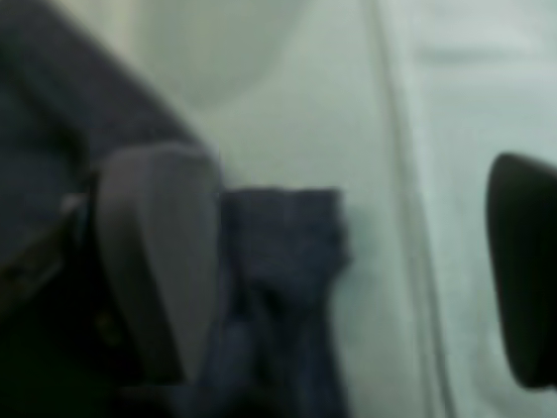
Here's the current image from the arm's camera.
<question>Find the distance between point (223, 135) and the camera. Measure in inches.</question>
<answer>10 in.</answer>
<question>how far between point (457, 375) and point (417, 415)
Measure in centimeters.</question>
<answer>2 cm.</answer>
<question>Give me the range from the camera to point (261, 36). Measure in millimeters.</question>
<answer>275 mm.</answer>
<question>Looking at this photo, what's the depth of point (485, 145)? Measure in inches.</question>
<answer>9 in.</answer>
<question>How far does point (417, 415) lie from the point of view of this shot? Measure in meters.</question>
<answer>0.18 m.</answer>
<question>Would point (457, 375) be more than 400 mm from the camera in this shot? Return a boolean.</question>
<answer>False</answer>
